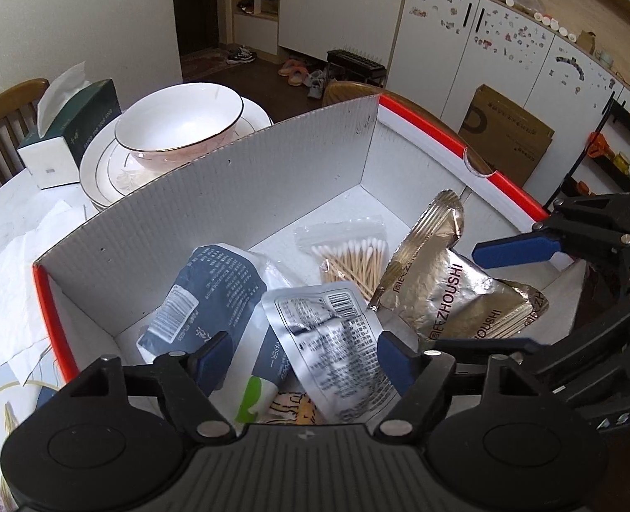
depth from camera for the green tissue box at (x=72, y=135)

251 millimetres

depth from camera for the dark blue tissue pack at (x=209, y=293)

170 millimetres

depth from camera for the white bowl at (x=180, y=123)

257 millimetres

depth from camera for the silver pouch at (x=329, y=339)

185 millimetres

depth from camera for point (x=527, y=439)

45 millimetres

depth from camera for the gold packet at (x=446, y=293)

160 millimetres

